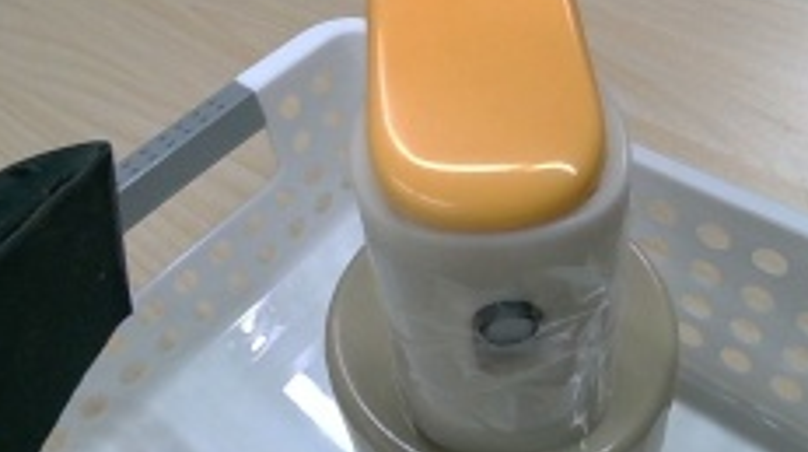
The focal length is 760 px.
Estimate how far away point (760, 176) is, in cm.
28.6
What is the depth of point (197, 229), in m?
0.30
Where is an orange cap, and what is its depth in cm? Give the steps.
Position in the image: (480, 96)
Opposite edges: (369, 57), (589, 57)
Size in pixels = 589 - 369 = 220 px
Real size ≈ 2.6 cm
Distance = focal length * real size / size in pixels = 760 * 2.6 / 220 = 9.0 cm
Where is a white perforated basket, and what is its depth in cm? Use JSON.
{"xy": [197, 446], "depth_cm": 23.1}
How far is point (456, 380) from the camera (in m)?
0.10
